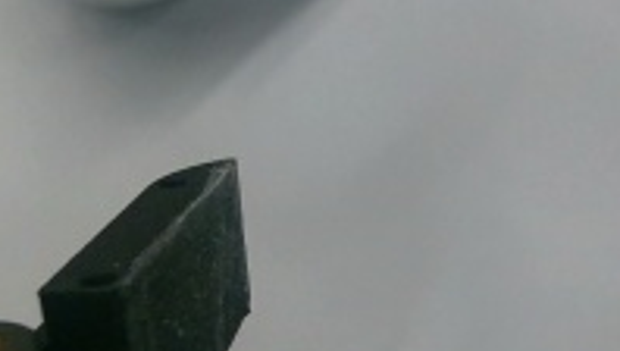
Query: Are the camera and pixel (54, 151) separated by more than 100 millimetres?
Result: yep
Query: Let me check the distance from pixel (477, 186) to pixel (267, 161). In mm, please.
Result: approximately 65 millimetres
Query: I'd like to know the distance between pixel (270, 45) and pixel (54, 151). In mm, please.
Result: approximately 74 millimetres
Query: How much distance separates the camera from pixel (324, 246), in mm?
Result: approximately 203 millimetres
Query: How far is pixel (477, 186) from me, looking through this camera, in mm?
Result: approximately 206 millimetres
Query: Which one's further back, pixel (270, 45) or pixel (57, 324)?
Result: pixel (270, 45)
